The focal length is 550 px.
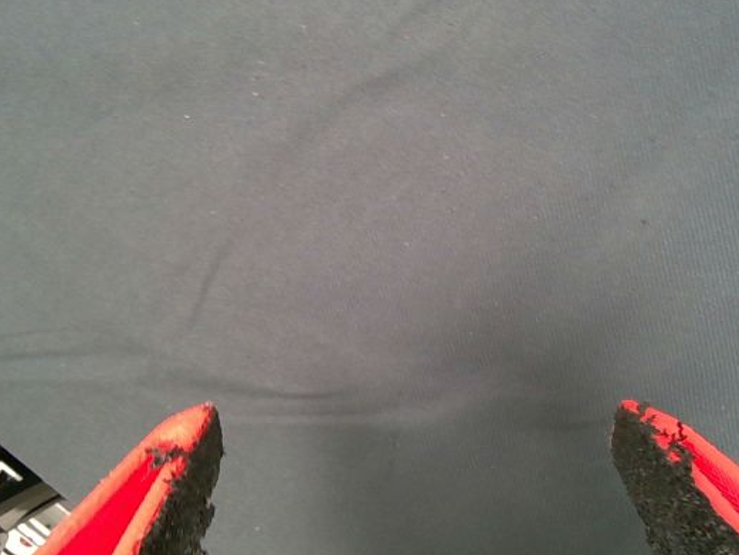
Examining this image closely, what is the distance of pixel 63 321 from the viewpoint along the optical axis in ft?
0.58

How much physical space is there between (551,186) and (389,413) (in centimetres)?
8.2

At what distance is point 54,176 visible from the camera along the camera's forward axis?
0.17m

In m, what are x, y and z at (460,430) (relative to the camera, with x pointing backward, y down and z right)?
(-0.165, 0.047, 0.028)

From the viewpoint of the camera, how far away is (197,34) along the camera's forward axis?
160mm

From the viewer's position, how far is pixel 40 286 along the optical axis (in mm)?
177

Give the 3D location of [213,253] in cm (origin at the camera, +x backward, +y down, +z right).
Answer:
(-16.8, -0.7, -4.8)

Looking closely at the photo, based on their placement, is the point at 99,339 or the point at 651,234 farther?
the point at 99,339

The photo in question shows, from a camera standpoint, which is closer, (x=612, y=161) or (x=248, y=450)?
(x=612, y=161)

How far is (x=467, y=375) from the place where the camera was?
6.39 inches

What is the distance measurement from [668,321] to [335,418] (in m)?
0.10

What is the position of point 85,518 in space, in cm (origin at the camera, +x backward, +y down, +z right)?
(-6.5, 2.9, -3.4)

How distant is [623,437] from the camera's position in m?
0.09

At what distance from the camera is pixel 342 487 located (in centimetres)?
17.2

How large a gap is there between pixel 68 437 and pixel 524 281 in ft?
0.52

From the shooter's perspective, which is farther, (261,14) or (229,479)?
(229,479)

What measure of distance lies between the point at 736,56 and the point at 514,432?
4.66 inches

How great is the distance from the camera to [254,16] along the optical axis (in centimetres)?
15.7

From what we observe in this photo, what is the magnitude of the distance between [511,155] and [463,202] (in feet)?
0.06

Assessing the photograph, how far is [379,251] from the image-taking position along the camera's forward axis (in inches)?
6.35

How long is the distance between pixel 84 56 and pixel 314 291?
0.325 feet
